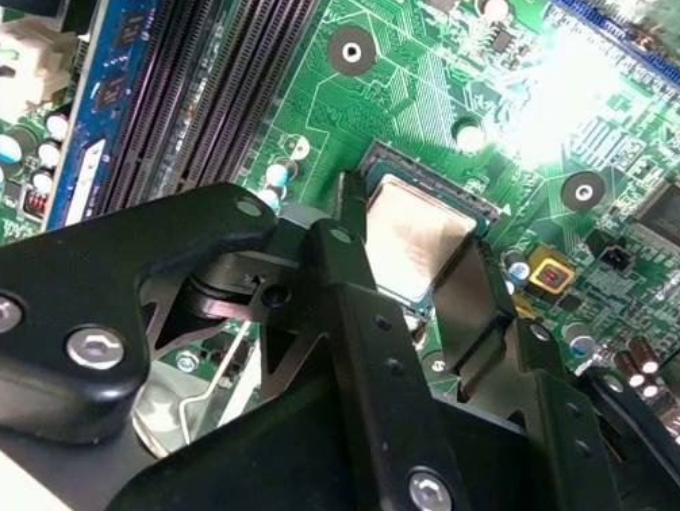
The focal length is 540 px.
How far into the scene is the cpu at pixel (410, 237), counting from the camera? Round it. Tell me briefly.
The depth is 15 cm.
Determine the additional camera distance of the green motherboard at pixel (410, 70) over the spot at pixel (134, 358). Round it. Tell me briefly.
by 7 cm
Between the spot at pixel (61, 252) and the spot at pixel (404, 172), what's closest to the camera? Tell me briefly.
The spot at pixel (61, 252) is closest.
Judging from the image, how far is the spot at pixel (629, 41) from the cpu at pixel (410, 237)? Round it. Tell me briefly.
They're about 7 cm apart.
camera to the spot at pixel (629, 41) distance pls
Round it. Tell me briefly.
About 12 cm.
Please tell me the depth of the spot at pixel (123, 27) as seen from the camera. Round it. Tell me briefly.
Depth: 12 cm.
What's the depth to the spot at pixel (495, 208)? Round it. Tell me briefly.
About 15 cm.
